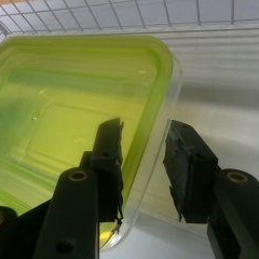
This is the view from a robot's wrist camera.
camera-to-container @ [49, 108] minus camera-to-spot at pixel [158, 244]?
25 millimetres
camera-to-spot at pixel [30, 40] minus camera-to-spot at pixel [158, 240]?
30 millimetres
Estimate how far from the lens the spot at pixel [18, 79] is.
179 millimetres
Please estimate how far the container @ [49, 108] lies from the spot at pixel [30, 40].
54 millimetres
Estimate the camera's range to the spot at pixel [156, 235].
143 millimetres
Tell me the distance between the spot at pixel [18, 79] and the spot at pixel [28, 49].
24 millimetres
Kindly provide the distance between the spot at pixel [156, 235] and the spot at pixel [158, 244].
5 millimetres
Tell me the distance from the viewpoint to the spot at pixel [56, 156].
147 millimetres
